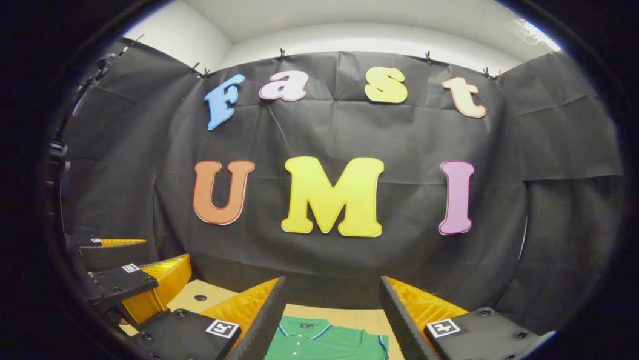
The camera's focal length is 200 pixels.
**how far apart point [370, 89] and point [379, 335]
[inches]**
Roughly 42.4 inches.

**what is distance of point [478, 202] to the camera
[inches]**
The depth is 22.3 inches.

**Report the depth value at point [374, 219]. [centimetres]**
Depth: 62.9 centimetres.

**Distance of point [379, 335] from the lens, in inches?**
About 15.4 inches from the camera.

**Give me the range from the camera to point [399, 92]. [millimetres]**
741 millimetres or so.

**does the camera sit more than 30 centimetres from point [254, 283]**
Yes.

